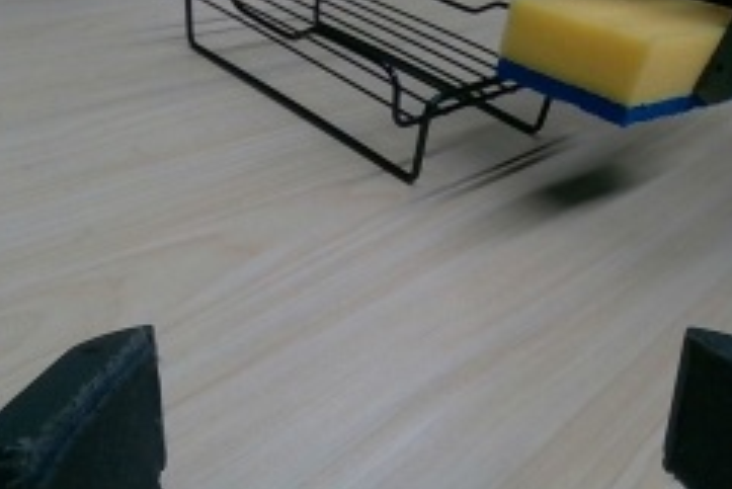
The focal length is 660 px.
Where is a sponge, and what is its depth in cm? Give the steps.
Position in the image: (612, 50)
Endpoints: (509, 24), (700, 72)
Apparent size = √((700 - 509)² + (72 - 24)²) = 197 px
Actual size ≈ 7.9 cm
Distance = focal length · actual size / apparent size = 660 · 7.9 / 197 = 26.5 cm
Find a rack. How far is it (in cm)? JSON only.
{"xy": [414, 68], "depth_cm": 40.8}
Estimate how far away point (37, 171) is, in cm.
29.1
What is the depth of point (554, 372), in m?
0.239
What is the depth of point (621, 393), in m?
0.235
